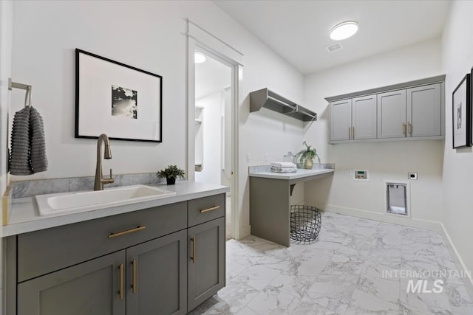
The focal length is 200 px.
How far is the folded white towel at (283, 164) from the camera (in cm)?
285.0
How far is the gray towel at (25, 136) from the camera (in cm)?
97.6
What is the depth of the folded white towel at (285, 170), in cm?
285.2
